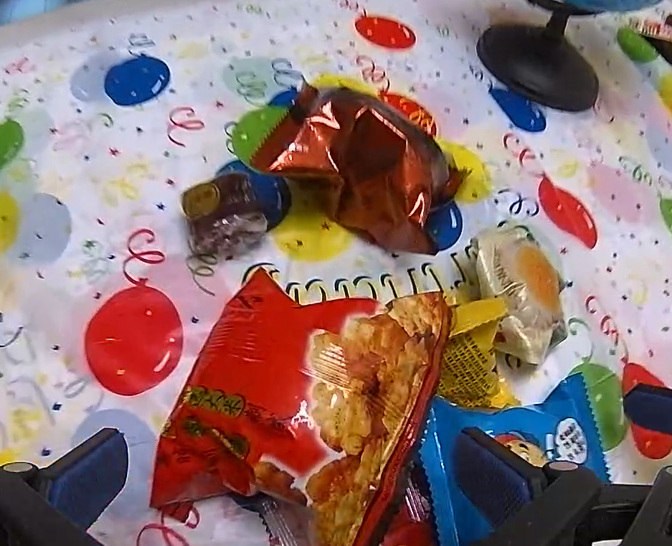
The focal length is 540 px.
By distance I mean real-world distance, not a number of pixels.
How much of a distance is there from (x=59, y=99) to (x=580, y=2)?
0.326 meters

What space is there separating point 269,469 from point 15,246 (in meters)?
0.180

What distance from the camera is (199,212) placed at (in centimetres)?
22.8

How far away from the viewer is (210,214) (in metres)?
0.226

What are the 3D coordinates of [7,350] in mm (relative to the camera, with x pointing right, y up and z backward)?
(-144, -33, -203)

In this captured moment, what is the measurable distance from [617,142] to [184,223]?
0.950ft

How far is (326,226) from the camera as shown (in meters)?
0.258

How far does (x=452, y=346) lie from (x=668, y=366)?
0.139 m

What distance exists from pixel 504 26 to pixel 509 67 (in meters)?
0.050

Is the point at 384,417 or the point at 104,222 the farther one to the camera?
the point at 104,222

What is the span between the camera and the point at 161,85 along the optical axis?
30.2cm

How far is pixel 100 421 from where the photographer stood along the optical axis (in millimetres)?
193

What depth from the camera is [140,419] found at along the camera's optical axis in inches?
7.74

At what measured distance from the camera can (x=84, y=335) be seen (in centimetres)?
21.2

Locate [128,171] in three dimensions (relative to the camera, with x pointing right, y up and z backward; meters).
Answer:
(-0.107, 0.055, -0.263)

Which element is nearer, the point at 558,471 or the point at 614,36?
the point at 558,471

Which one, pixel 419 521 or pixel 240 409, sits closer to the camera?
pixel 240 409

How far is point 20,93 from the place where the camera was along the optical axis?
0.290 meters

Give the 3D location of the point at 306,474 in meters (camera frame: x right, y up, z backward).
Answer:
(-0.008, -0.055, -0.140)

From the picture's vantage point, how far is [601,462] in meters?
0.193

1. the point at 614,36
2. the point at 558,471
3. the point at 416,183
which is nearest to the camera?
the point at 558,471

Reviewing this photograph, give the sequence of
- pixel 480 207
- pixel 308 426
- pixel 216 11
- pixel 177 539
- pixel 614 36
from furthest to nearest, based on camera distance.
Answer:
pixel 614 36, pixel 216 11, pixel 480 207, pixel 177 539, pixel 308 426

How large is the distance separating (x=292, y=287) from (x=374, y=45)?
0.202m
